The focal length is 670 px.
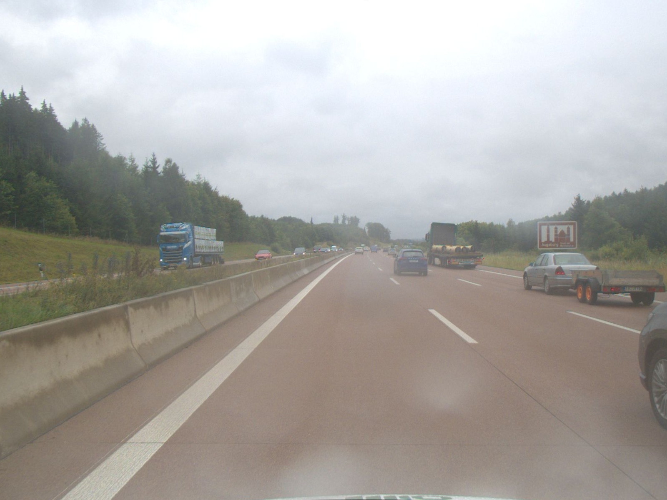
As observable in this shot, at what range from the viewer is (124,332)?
8.13 m

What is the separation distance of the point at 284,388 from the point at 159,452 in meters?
2.30

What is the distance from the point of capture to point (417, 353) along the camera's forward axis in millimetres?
9876

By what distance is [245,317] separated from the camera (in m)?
14.9

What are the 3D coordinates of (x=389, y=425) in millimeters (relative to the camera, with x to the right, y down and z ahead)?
(489, 1460, 5858)

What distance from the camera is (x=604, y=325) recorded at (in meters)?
13.5

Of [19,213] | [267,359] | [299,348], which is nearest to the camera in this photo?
[267,359]

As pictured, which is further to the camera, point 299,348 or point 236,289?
point 236,289

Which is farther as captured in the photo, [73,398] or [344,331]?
[344,331]

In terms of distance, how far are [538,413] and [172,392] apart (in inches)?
148

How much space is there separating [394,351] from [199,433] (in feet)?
15.6

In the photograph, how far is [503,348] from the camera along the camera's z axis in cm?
1046

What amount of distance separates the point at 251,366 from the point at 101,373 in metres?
2.09

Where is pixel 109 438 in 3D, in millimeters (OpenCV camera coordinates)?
(-1787, 1436, 5472)

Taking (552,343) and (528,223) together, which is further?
(528,223)

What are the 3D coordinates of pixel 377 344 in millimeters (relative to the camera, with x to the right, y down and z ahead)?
(696, 1444, 10742)

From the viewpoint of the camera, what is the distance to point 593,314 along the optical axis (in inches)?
635

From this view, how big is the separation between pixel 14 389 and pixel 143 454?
49.0 inches

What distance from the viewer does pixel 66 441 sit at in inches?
214

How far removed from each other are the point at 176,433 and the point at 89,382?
1562mm

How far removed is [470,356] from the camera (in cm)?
953

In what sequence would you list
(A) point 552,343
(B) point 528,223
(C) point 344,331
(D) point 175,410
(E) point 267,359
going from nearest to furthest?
(D) point 175,410 → (E) point 267,359 → (A) point 552,343 → (C) point 344,331 → (B) point 528,223

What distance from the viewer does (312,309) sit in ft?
55.3
